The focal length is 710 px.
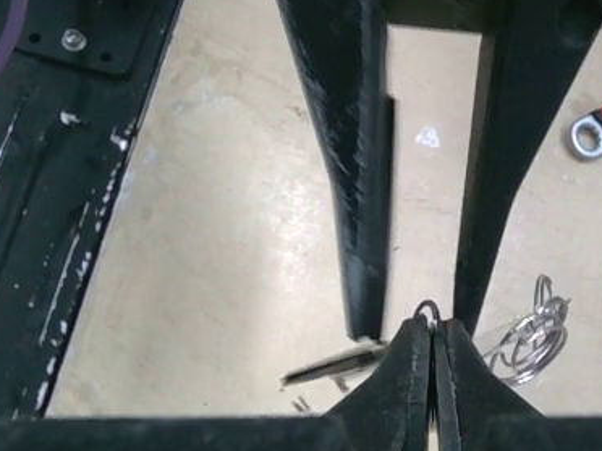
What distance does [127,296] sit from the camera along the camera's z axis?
0.422 meters

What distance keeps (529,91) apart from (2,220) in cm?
36.2

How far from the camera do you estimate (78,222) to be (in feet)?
1.409

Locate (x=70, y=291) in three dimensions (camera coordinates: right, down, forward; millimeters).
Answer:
(-122, 35, 418)

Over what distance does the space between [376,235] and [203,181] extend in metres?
0.316

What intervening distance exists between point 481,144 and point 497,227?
1.8 cm

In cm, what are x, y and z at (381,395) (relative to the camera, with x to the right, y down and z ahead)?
(1.1, 2.3, 9.6)

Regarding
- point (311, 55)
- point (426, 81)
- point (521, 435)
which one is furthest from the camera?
point (426, 81)

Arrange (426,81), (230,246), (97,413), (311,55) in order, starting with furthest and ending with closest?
(426,81), (230,246), (97,413), (311,55)

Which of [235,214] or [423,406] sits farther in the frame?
[235,214]

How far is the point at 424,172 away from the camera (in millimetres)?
469

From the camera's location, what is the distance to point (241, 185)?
0.451 meters

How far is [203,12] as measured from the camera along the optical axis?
483 millimetres

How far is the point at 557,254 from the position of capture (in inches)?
18.33

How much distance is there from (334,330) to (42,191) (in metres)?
0.183

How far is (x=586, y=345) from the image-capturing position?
1.475 ft

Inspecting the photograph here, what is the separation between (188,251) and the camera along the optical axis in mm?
434

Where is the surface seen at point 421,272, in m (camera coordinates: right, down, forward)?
(0.078, 0.030, 0.450)

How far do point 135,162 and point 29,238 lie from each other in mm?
70

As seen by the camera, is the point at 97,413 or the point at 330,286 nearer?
the point at 97,413

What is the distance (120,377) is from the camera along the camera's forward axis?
0.410m

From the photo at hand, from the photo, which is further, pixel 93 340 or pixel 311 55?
pixel 93 340

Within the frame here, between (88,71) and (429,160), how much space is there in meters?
0.221
